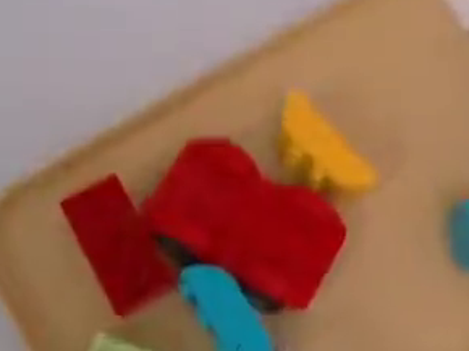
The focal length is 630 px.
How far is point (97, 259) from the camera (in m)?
0.303
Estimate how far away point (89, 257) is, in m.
0.303
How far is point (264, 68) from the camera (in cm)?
36.5
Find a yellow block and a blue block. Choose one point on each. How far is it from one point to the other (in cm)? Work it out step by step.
Yellow block: at (317, 154), depth ~ 32.0 cm
Blue block: at (225, 311), depth ~ 29.3 cm
Offset in the image plane ~ 8.7 cm
Depth offset = 32.0 - 29.3 = 2.7 cm
Total distance = sqrt(offset in the image plane**2 + depth offset**2) = sqrt(8.7**2 + 2.7**2) = 9.1 cm
